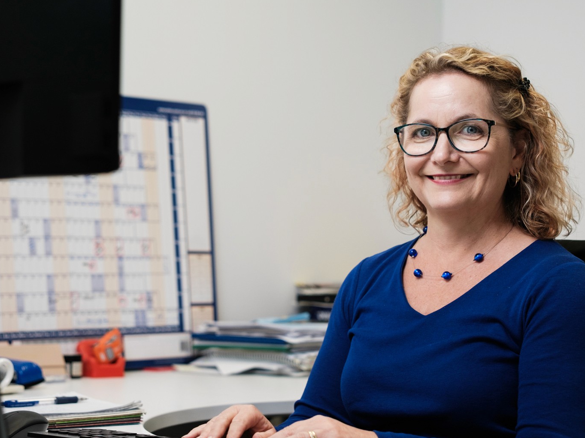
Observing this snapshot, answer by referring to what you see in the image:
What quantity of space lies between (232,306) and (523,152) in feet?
3.83

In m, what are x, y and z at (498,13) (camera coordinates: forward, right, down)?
(2.84, 0.74, -0.74)

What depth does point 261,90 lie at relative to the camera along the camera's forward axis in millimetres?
2503

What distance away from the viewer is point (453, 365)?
125 centimetres

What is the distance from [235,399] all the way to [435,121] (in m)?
0.73

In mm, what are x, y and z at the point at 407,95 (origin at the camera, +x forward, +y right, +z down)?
(1565, 228, -246)

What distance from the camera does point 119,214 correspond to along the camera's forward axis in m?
2.19

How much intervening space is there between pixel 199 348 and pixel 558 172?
1.15 metres

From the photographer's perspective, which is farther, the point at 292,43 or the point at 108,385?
the point at 292,43

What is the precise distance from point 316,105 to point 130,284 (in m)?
0.91

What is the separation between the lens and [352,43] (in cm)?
276

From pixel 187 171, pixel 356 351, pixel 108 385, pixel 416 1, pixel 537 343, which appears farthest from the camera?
pixel 416 1

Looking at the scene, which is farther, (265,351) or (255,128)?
(255,128)

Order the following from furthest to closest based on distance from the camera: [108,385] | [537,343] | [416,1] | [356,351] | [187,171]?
[416,1], [187,171], [108,385], [356,351], [537,343]

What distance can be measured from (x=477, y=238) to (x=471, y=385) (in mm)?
316

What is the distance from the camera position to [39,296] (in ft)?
6.72

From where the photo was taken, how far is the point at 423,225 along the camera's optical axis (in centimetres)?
167

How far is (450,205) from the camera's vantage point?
1418mm

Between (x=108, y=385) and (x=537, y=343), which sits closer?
(x=537, y=343)

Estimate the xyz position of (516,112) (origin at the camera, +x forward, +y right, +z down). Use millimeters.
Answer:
(1435, 407, -193)

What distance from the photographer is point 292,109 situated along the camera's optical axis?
8.47 ft

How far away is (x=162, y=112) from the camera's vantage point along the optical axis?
2272mm

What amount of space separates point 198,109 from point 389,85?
844 mm
